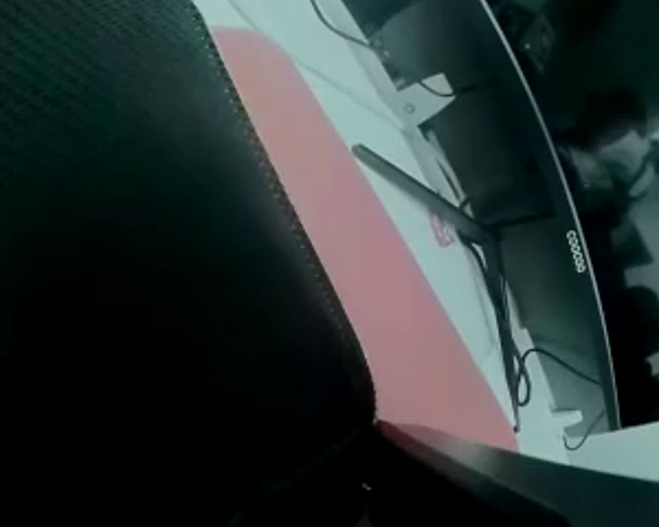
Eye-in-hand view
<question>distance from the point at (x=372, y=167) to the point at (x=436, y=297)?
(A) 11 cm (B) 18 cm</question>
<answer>(A) 11 cm</answer>
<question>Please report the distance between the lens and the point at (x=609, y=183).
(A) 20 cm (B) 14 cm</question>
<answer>(A) 20 cm</answer>
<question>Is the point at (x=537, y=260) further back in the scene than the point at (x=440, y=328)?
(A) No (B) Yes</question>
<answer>(B) Yes</answer>
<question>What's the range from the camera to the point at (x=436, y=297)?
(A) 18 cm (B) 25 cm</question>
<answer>(B) 25 cm</answer>
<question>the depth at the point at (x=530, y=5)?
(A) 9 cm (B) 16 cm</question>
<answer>(B) 16 cm</answer>
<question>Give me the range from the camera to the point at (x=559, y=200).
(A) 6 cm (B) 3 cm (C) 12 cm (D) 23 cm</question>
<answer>(D) 23 cm</answer>
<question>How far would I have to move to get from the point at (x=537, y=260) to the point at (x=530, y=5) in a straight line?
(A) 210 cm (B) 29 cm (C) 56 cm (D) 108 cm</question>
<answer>(B) 29 cm</answer>
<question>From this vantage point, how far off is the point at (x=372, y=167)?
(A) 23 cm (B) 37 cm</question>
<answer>(A) 23 cm</answer>
